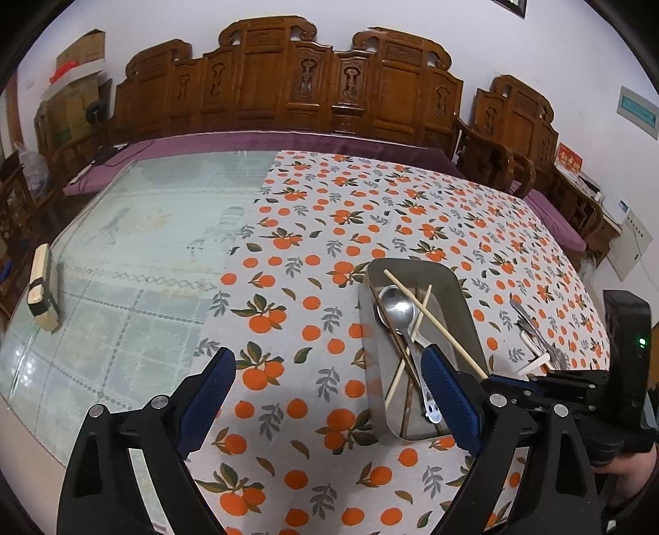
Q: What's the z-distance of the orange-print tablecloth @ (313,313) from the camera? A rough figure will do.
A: Approx. 305 mm.
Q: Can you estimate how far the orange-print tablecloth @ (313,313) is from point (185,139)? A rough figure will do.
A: Approx. 1282 mm.
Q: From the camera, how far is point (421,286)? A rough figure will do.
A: Approx. 331 mm.
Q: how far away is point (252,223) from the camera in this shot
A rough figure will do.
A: Approx. 406 mm.
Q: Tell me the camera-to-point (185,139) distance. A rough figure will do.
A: Approx. 1018 mm.
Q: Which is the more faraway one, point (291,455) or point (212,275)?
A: Point (212,275).
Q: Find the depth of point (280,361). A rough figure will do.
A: Approx. 260 mm.
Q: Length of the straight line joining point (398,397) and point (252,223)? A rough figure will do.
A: Approx. 341 mm.
